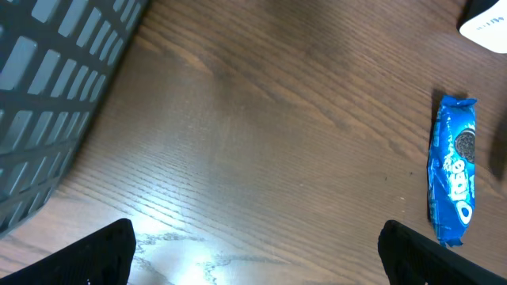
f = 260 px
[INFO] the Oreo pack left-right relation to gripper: Right.
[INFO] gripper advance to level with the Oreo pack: 0.220 m.
